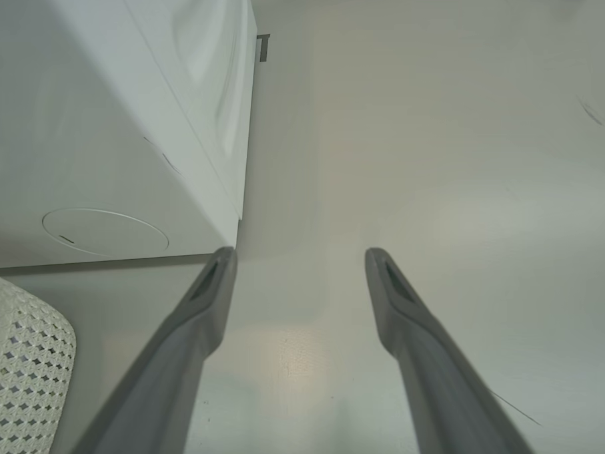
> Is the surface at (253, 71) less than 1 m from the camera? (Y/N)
Y
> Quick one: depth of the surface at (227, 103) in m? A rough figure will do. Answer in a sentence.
The surface at (227, 103) has a depth from the camera of 0.38 m.
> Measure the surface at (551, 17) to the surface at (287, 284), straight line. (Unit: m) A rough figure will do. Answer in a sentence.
The straight-line distance between the surface at (551, 17) and the surface at (287, 284) is 0.66 m.
